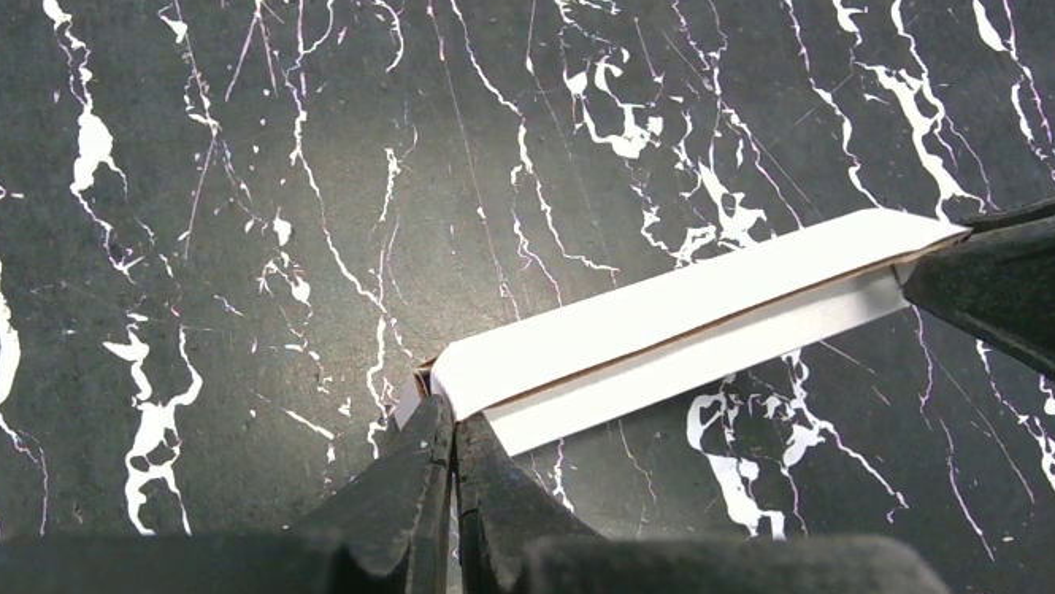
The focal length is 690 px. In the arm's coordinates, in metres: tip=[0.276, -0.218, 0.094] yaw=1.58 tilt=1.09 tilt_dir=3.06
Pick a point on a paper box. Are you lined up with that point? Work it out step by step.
Paper box: at (662, 323)
Where the gripper would land, going straight down: (413, 440)
Error right in the image ≈ 0.044 m
Error up in the image ≈ 0.022 m
Image right, in the arm's axes = (cos(yaw), sin(yaw)) = (cos(1.58), sin(1.58)) = (-0.009, 1.000)
Image up, in the arm's axes = (-sin(yaw), cos(yaw)) = (-1.000, -0.009)
Move = error right × image right + error up × image up = 0.044 × (-0.009, 1.000) + 0.022 × (-1.000, -0.009) = (-0.022, 0.044) m
Target = tip + move = (0.276, -0.218) + (-0.022, 0.044) = (0.254, -0.174) m
Length of the move = √((-0.022)² + 0.044²) = 0.049 m
Lined up (within 0.02 m)? 0.049 ≥ 0.02, so no
